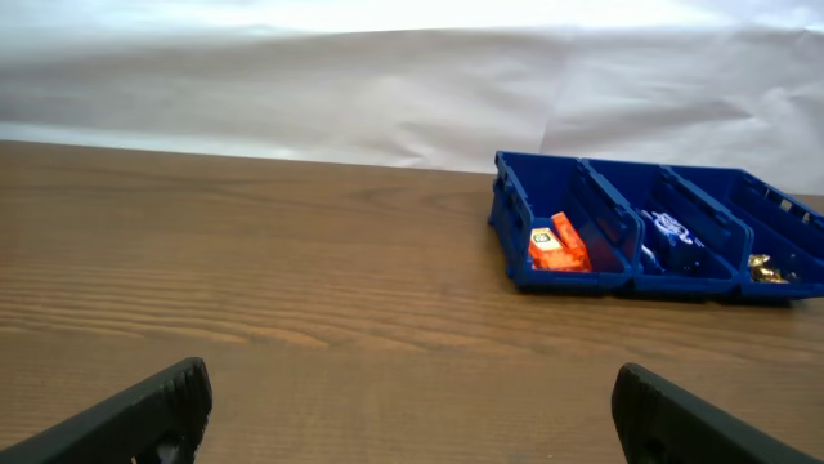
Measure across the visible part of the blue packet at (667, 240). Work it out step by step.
Real size ≈ 4.1 cm
Edge pixels: (656, 253), (682, 224)
Size in pixels = √((682 − 656)² + (253 − 224)²) = 39 px
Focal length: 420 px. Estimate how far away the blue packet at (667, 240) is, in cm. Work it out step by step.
Depth = focal length × real size ÷ size in pixels = 420 × 4.1 ÷ 39 = 44.2 cm
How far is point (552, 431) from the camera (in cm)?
27.4
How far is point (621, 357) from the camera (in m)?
0.33
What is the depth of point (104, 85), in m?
0.57
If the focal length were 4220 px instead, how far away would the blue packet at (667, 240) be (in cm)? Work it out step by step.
Depth = focal length × real size ÷ size in pixels = 4220 × 4.1 ÷ 39 = 443.6 cm
